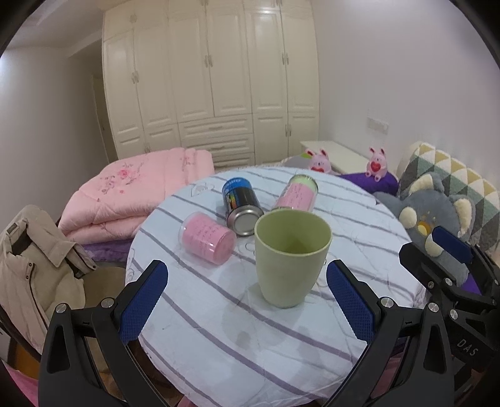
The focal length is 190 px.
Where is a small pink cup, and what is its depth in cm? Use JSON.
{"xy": [207, 239], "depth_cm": 26.3}
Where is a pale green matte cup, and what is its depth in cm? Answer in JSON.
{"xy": [292, 240], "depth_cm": 23.2}
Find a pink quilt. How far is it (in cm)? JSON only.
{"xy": [110, 207], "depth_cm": 76.1}
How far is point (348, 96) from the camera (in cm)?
136.3
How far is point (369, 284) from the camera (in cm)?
21.6
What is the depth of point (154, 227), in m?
0.369
